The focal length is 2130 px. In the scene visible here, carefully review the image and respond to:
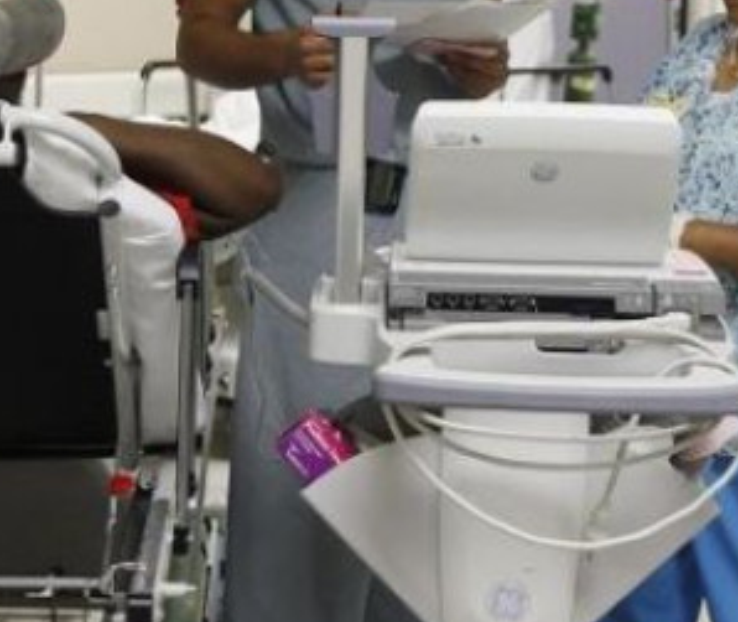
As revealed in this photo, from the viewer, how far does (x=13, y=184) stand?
7.03ft

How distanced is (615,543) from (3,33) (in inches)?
38.2

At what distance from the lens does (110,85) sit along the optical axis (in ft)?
18.2

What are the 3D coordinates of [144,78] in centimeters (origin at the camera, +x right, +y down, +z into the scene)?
(-48, -50, 459)

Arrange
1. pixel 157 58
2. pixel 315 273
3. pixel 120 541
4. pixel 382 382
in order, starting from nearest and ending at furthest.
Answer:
pixel 382 382, pixel 120 541, pixel 315 273, pixel 157 58

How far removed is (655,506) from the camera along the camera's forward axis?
2184 mm

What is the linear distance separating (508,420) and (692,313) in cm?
22

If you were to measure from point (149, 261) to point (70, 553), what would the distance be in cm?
118

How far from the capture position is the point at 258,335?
2.78 metres

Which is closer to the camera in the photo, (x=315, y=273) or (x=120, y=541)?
(x=120, y=541)

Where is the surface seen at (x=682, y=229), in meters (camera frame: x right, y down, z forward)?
(0.37, -0.10, 2.49)

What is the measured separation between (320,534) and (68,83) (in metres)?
2.81

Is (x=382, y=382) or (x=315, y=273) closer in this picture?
(x=382, y=382)

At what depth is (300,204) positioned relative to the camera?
2795 millimetres

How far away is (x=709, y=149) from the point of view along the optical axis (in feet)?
8.64

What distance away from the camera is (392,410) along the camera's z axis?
2119mm

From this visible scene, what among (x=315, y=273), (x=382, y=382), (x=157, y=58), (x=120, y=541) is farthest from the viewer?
(x=157, y=58)

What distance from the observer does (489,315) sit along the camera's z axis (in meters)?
2.13

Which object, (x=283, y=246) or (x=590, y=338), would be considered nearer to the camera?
(x=590, y=338)

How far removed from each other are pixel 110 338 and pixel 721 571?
85 centimetres

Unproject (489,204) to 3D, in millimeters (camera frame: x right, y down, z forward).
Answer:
(119, -105, 2107)

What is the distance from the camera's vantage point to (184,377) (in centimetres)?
238

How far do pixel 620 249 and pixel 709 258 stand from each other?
0.40 m
